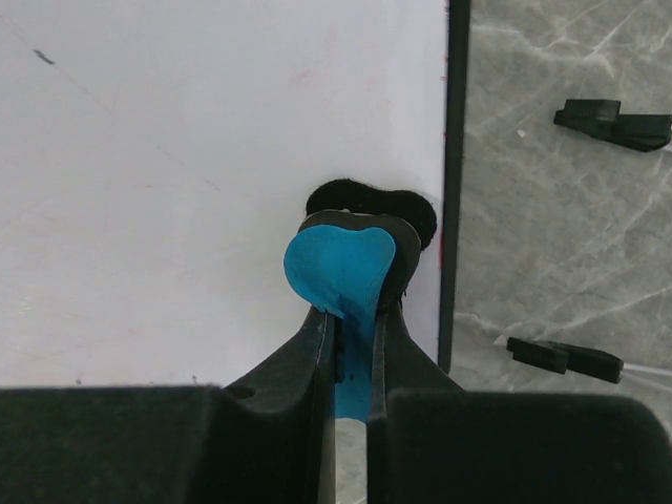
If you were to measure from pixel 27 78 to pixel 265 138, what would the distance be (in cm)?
12.6

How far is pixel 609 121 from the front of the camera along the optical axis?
255 millimetres

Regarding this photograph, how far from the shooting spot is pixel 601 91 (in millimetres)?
287

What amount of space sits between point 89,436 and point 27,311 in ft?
0.90

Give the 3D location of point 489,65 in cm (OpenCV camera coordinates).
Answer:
(9.8, -11.8, 27.9)

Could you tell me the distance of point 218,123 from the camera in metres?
0.26

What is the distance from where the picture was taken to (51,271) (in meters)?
0.26

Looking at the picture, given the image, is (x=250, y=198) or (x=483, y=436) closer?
(x=483, y=436)

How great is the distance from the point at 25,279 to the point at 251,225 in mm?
123

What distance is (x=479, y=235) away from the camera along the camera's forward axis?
0.931 ft

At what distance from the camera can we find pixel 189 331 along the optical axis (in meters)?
0.27

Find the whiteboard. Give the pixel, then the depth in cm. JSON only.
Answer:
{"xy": [137, 159], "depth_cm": 26.2}

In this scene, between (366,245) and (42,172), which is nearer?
(366,245)

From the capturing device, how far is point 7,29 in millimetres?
252

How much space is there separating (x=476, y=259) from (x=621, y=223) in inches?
4.24

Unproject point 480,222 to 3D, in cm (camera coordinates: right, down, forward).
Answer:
(9.2, -1.9, 28.3)

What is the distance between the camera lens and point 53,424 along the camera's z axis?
0.04 meters

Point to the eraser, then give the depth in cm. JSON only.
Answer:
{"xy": [340, 264], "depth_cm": 12.1}

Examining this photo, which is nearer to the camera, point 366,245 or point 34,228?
point 366,245
